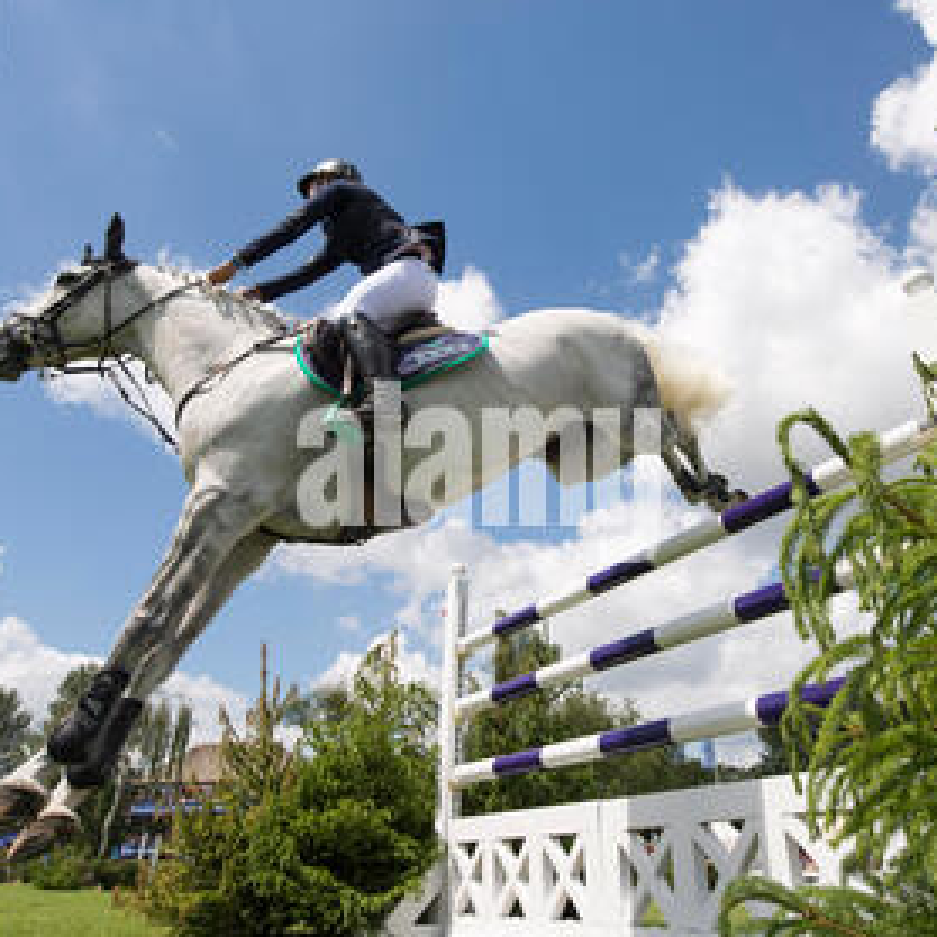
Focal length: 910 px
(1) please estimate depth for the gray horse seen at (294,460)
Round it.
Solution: Approximately 289 centimetres
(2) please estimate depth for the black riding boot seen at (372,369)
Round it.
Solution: Approximately 287 centimetres
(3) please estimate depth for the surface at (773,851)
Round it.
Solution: Approximately 222 centimetres
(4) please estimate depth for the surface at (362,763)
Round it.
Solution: Approximately 393 centimetres
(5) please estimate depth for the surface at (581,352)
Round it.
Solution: Approximately 331 centimetres
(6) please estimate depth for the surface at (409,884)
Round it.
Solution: Approximately 364 centimetres
